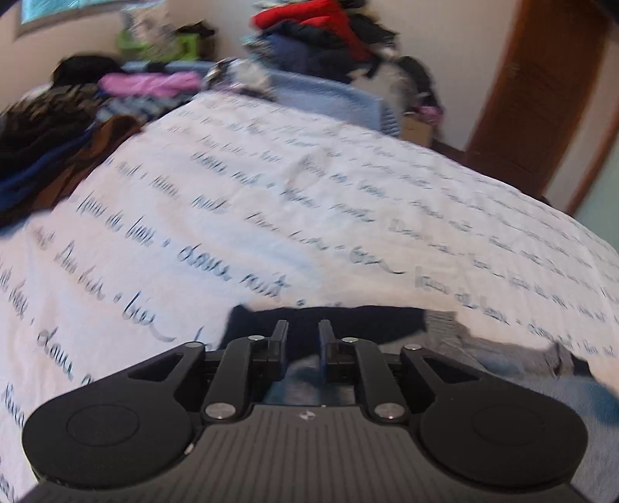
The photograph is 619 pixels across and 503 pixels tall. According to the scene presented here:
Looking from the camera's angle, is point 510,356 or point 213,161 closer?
point 510,356

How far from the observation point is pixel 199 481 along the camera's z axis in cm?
3.8

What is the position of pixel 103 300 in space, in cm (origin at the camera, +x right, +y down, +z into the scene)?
(-16.2, 3.3, 18.7)

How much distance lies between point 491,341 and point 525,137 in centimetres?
247.7

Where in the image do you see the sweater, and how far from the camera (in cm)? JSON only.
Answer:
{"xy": [377, 324], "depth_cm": 21.2}

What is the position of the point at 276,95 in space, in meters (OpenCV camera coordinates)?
(-0.086, -0.469, 0.726)

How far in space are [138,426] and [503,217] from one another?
503mm

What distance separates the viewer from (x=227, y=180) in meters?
0.310

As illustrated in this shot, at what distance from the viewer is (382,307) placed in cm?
22.7

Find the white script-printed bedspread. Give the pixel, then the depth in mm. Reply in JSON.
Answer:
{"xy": [271, 216], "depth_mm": 283}

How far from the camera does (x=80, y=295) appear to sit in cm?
18.4

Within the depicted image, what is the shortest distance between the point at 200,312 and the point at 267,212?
128 millimetres

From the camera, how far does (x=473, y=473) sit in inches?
1.44

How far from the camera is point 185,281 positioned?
215 mm

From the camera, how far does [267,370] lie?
0.093 meters

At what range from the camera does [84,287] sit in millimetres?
189

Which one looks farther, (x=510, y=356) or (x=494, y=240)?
(x=494, y=240)

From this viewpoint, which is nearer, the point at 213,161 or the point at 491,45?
the point at 213,161

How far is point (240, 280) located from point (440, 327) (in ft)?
0.543
